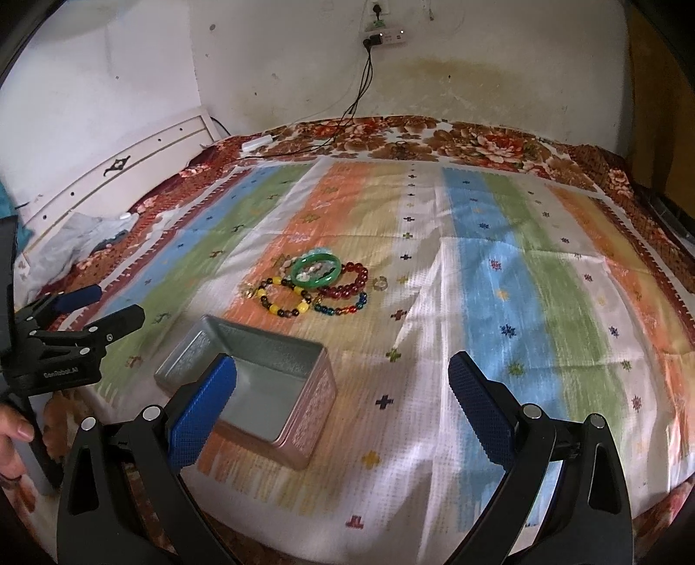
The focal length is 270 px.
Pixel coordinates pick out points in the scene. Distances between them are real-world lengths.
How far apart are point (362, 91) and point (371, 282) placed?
3.108 ft

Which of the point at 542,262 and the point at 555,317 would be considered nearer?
the point at 555,317

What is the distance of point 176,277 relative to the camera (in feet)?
1.337

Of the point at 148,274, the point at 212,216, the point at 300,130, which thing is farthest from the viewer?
the point at 300,130

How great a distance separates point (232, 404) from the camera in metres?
0.235

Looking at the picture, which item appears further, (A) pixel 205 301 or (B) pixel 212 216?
(B) pixel 212 216

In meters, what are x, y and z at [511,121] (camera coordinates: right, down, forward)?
(0.665, -0.656, 0.772)

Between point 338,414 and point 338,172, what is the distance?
0.626 metres

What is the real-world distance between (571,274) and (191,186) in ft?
3.556

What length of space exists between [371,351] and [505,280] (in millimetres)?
222

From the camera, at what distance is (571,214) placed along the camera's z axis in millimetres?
468

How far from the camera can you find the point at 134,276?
1.413 feet

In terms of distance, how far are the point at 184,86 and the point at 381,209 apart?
131.7 cm

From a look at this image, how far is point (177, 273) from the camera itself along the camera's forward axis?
0.416 meters

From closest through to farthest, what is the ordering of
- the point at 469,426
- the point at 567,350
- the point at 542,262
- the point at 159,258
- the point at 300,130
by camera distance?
the point at 469,426
the point at 567,350
the point at 542,262
the point at 159,258
the point at 300,130

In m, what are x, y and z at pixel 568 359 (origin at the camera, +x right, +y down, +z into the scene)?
(0.259, 0.087, 0.223)

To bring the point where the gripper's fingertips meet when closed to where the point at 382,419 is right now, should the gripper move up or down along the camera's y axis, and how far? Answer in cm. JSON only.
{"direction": "down", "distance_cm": 7.9}

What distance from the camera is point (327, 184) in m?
0.632

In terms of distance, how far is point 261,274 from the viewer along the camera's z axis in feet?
1.283

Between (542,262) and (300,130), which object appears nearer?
(542,262)

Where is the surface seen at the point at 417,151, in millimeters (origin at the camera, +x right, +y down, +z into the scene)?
(232, -438, 780)

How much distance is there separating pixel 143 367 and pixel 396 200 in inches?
21.24

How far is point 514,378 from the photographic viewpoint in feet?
0.738

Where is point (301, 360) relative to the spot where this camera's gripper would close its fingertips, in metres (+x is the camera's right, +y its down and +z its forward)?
(-0.041, 0.031, 0.099)

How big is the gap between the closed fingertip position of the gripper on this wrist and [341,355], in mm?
149

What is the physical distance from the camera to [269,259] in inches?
16.61

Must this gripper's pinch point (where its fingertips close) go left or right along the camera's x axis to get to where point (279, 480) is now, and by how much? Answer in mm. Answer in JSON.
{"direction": "left", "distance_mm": 57}
